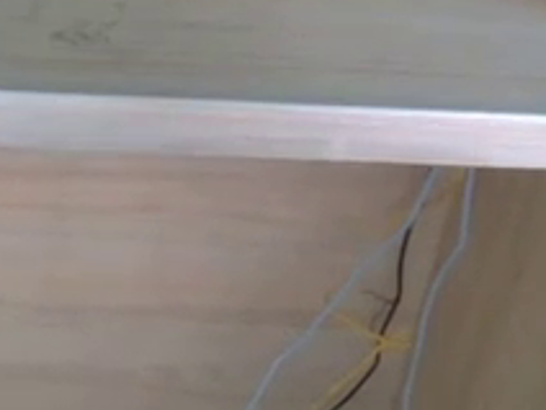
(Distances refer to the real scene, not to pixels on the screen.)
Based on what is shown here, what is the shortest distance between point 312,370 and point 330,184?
0.930ft

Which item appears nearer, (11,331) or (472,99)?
(472,99)

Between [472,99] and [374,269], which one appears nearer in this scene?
[472,99]

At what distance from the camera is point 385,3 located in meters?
0.285

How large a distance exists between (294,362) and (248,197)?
0.261m

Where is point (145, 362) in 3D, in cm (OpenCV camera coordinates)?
(-16.1, 19.7, 105.1)

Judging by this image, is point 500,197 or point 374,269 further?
point 374,269

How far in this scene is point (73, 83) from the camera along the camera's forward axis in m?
0.231

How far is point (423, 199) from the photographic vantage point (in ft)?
2.861

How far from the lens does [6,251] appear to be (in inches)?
35.90

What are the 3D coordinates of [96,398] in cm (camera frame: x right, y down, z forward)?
(-23.1, 25.1, 109.2)

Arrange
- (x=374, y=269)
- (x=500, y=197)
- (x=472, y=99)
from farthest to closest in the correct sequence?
(x=374, y=269), (x=500, y=197), (x=472, y=99)

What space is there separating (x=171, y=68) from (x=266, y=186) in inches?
25.20

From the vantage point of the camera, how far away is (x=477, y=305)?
2.725ft

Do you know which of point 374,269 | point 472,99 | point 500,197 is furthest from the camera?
point 374,269

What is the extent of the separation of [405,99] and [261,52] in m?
0.047

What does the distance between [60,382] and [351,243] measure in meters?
0.423

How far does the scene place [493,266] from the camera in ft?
2.586

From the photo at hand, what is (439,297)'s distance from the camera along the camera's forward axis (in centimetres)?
93.2

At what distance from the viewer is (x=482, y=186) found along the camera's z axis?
82.1 centimetres

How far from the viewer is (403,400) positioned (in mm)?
1061

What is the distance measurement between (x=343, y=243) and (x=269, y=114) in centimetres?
71.4

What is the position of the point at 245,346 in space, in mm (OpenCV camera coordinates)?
(-35, 175, 1042)
